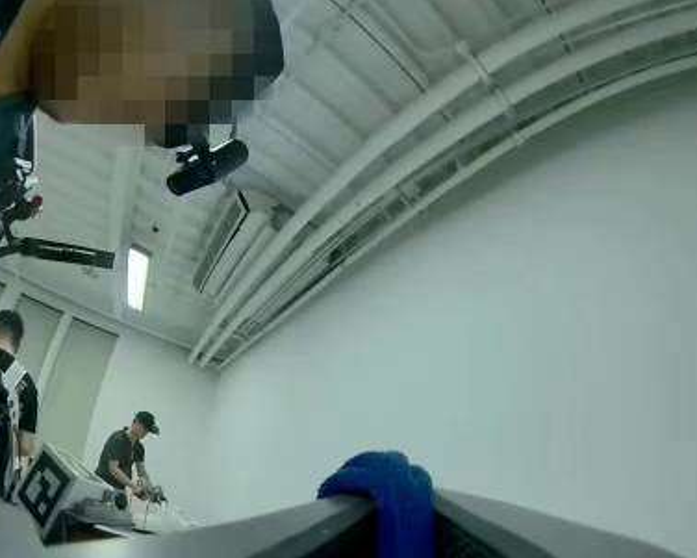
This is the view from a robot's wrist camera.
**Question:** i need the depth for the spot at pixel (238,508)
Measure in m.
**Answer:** 1.774 m.

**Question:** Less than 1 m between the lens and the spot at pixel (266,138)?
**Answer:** No.

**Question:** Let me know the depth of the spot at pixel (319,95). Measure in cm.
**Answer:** 148.3 cm.

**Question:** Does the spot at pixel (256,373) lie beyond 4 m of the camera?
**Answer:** No.

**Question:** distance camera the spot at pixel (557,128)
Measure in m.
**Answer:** 1.112 m.

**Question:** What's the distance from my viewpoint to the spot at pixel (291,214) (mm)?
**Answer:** 2102 mm.

